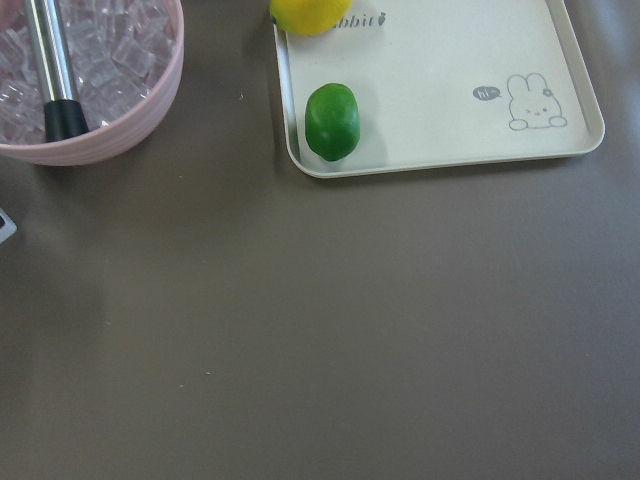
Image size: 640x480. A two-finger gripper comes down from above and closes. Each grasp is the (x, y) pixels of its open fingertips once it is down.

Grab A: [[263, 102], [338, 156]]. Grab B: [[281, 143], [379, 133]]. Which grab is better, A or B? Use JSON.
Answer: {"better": "B", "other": "slips"}

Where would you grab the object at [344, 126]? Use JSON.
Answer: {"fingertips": [[292, 131], [366, 127]]}

